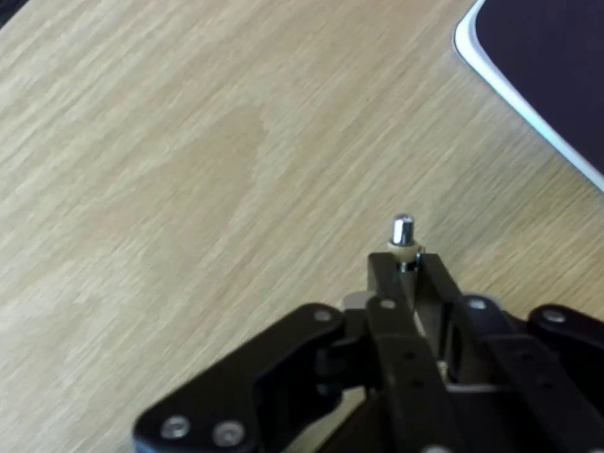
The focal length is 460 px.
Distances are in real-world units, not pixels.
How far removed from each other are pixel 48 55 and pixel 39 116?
0.022m

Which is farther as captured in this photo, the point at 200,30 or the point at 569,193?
the point at 569,193

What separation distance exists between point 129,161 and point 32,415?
11.3 cm

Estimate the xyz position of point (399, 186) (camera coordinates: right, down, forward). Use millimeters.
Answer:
(41, -17, 192)

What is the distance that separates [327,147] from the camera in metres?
0.187

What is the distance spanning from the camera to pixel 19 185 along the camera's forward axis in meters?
0.181

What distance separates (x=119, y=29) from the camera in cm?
17.5

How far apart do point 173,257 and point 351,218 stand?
0.074 m

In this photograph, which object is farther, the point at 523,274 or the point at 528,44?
the point at 523,274

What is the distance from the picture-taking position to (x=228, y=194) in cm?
18.7

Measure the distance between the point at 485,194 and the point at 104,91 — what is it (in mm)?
159

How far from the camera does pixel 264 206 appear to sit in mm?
189

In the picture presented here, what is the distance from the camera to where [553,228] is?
200 mm

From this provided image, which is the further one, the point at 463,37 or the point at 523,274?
the point at 523,274

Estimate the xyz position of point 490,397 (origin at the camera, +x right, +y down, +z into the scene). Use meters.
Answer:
(0.038, 0.035, 0.092)

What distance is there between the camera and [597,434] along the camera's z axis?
7.1cm

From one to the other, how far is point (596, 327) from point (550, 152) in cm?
10.6

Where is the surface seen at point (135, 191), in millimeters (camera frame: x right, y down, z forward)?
(-65, -14, 185)

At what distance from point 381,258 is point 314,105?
6.8 cm

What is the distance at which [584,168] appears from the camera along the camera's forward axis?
193 millimetres

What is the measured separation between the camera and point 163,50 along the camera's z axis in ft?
0.582
